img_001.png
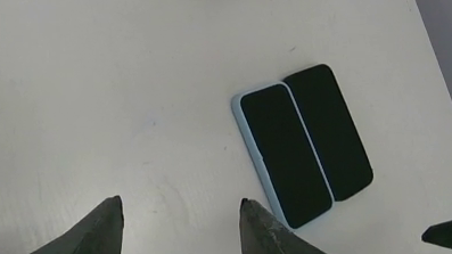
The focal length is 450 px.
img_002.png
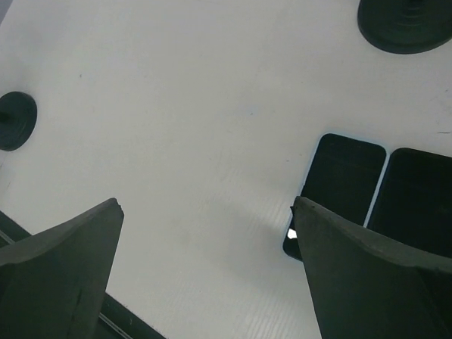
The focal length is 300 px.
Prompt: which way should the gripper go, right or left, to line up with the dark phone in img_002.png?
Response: right

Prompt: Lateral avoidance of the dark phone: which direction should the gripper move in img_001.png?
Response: left

